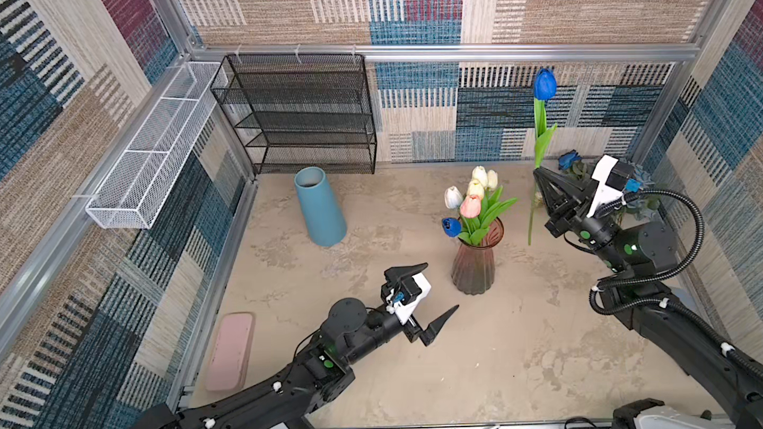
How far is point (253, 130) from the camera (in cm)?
115.8
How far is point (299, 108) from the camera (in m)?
1.119
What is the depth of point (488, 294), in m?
0.968
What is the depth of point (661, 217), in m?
1.168
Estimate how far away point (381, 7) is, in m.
0.903
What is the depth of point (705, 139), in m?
0.976
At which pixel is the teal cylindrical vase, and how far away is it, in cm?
(324, 219), 97.4 cm
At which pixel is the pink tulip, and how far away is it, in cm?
(470, 206), 73.3 cm
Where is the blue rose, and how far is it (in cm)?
(568, 158), 119.5 cm
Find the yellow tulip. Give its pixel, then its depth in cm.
(475, 187), 74.7 cm
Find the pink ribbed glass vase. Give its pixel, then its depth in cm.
(474, 267), 96.7 cm
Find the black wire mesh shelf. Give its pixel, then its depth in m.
(290, 114), 1.129 m
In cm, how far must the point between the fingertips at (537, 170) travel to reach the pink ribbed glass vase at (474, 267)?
37.1
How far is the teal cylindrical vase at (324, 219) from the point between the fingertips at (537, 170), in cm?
53.9
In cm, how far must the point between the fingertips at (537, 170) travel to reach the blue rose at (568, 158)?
58.1
